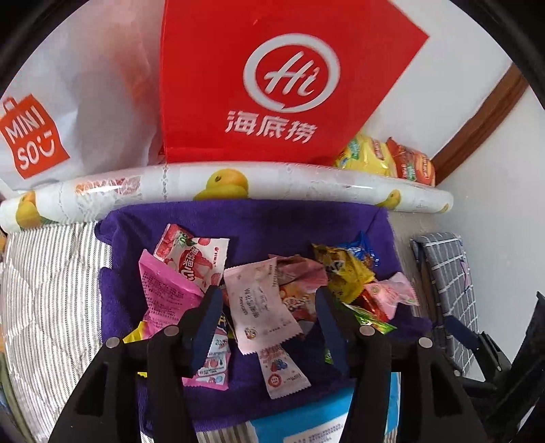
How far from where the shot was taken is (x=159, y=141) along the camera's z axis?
21.3cm

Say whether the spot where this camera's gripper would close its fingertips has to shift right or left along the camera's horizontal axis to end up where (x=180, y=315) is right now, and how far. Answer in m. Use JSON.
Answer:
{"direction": "left", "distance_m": 0.061}

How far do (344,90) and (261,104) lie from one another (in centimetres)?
8.2

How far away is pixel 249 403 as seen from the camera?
145mm

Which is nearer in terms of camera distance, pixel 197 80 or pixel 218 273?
pixel 197 80

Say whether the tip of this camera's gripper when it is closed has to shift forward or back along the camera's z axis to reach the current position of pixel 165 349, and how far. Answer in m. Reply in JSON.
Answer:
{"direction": "back", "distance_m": 0.069}

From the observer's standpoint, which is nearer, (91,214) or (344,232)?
(91,214)

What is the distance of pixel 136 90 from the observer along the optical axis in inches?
5.28

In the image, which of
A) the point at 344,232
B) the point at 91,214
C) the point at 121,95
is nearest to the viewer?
the point at 121,95

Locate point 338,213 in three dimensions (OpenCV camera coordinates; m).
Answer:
(0.089, -0.030, 0.257)

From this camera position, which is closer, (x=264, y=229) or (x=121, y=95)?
(x=121, y=95)

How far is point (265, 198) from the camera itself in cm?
21.6

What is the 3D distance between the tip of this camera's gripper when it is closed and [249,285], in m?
0.035

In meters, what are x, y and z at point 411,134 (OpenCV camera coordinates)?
(0.344, -0.248, 0.374)

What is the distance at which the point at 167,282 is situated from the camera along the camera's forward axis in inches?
5.43

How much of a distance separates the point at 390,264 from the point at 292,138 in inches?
8.19

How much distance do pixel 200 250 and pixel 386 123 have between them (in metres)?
0.428

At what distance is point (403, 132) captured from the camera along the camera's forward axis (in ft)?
1.208

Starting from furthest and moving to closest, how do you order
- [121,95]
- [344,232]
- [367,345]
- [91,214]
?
[344,232] > [91,214] > [121,95] > [367,345]

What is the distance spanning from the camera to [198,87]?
0.136 m

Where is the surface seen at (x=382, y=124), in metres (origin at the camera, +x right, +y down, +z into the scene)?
(0.236, -0.235, 0.345)

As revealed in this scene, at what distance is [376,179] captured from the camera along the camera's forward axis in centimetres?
25.7

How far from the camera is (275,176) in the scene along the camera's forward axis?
202mm

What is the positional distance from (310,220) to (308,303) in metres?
0.116

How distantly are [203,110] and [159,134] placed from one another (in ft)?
0.276

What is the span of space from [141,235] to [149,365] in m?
0.157

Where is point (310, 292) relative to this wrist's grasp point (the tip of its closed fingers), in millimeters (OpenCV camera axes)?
(35, 11, 36)
